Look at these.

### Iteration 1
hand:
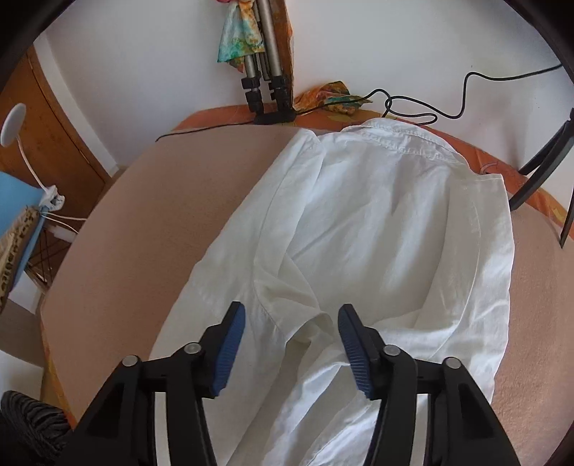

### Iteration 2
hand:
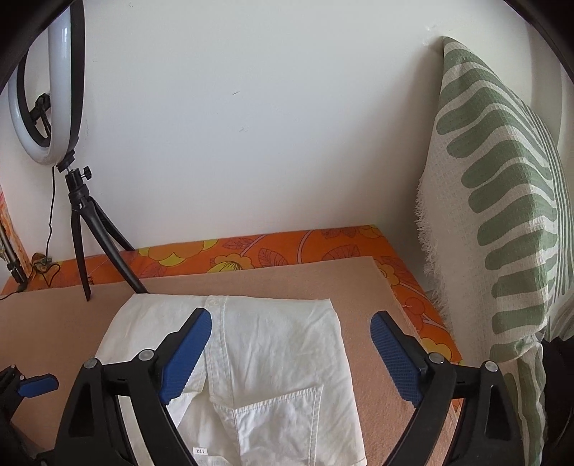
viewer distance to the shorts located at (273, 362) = 17.9 centimeters
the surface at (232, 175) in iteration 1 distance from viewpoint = 24.4 centimeters
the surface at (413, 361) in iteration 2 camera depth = 6.4 centimeters
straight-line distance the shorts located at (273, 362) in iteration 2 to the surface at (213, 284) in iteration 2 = 15.6 centimeters
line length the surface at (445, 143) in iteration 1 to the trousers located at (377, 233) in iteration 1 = 16.9 centimeters
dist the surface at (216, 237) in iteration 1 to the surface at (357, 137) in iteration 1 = 19.1 centimeters
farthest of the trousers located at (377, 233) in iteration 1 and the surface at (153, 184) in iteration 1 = the surface at (153, 184) in iteration 1
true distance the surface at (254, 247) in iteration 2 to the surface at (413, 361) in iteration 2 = 32.4 centimeters
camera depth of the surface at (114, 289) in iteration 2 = 26.7 centimeters
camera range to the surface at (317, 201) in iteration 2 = 38.6 centimeters
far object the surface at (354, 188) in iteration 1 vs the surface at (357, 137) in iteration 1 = the surface at (357, 137) in iteration 1
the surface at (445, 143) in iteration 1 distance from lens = 19.5 centimeters
